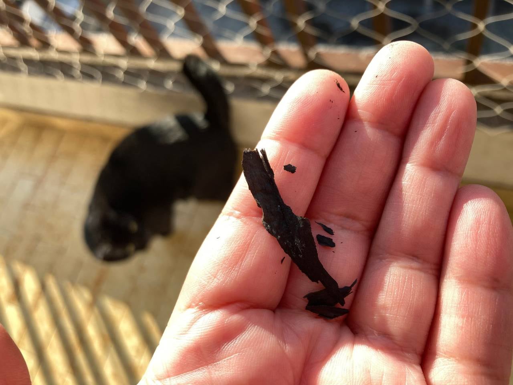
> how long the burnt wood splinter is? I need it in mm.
52
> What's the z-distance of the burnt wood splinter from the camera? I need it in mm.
177
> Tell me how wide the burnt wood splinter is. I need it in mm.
10
